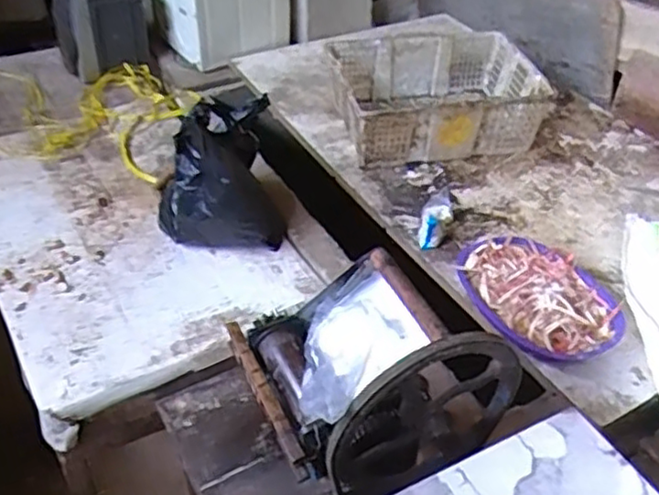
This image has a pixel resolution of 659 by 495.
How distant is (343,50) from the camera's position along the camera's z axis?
168.3 cm

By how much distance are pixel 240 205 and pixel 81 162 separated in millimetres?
470

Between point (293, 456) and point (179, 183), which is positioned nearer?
point (293, 456)

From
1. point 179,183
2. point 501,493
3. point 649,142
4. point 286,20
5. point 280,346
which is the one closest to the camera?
point 501,493

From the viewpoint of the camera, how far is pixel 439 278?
1.28m

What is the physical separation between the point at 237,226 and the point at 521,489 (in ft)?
2.50

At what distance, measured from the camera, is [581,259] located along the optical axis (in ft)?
4.46

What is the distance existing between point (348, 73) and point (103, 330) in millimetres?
919

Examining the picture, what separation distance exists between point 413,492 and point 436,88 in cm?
133.5

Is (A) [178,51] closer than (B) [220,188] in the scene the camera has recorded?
No

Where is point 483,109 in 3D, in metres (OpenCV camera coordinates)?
(0.348, -0.310, 1.543)

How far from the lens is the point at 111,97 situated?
173.8 centimetres

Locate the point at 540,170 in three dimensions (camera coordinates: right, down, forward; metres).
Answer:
(0.490, -0.180, 1.589)

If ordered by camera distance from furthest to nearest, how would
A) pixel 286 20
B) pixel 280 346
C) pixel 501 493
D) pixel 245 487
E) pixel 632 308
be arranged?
pixel 286 20
pixel 632 308
pixel 245 487
pixel 280 346
pixel 501 493

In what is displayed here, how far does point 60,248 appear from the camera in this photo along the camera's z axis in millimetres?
1326

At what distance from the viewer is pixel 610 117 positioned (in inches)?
69.87

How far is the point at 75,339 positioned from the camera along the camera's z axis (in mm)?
1165

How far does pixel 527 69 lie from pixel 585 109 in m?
0.24

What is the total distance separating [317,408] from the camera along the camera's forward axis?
70.3 centimetres

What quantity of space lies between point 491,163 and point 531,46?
55.9cm

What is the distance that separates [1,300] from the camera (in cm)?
122.3

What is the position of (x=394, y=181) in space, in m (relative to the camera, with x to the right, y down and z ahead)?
(0.143, -0.144, 1.517)

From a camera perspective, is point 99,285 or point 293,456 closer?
point 293,456
